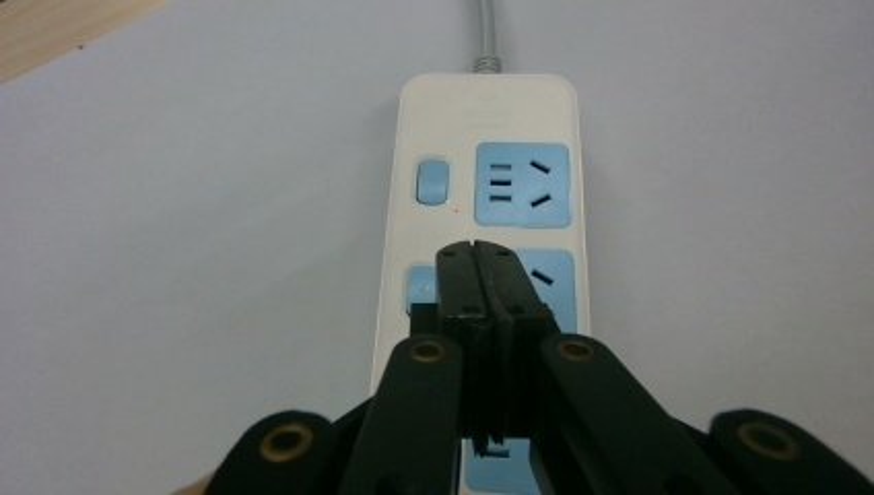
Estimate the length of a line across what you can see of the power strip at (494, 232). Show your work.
Actual size ≈ 6.9 cm
Endpoints: (388, 232), (584, 232)
Apparent size = 584 - 388 = 196 px
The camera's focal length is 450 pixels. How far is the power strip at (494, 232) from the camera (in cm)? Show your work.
Depth = focal length × actual size / apparent size = 450 × 6.9 / 196 = 15.8 cm
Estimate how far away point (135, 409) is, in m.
0.175
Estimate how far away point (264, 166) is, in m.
0.209
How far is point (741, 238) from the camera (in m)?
0.184
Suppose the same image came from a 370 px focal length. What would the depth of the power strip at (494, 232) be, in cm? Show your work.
Depth = focal length × actual size / apparent size = 370 × 6.9 / 196 = 13.0 cm
